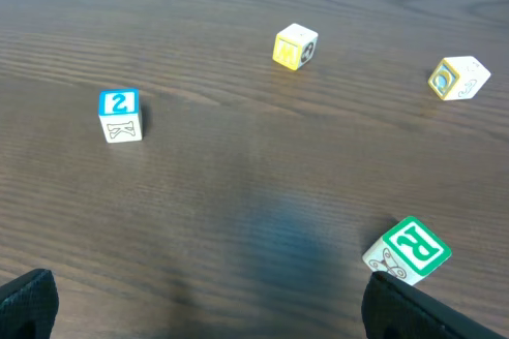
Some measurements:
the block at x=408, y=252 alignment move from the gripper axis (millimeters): right: 115 / down: 54
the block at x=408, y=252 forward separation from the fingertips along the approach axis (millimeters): 80
